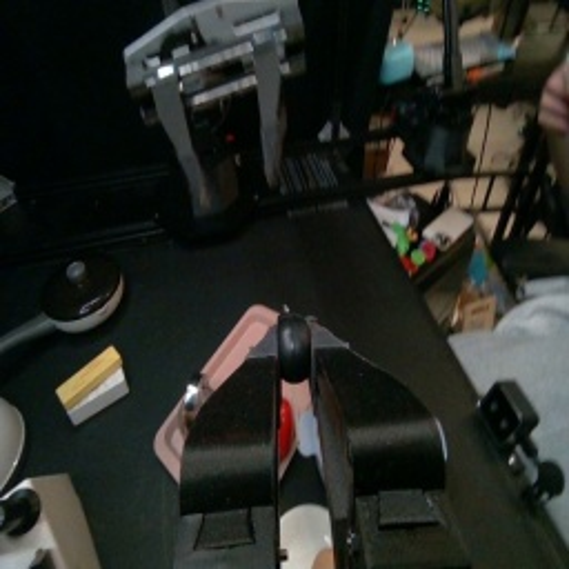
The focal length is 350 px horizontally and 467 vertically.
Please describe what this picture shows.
A black gripper is positioned over a dark tabletop holding various household items, with another robotic gripper at the top and a cluttered area to the right.
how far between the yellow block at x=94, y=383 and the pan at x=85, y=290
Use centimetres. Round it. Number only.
12
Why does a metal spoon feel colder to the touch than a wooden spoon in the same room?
Metal conducts heat away from the hand more quickly than wood does.
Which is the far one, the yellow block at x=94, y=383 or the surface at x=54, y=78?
surface at x=54, y=78
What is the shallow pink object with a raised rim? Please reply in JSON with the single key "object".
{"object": "tray"}
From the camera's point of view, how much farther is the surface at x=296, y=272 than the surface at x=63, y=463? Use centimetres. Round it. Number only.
18
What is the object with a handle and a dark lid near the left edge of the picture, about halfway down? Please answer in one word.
Pan
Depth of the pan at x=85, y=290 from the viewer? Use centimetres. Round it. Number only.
50
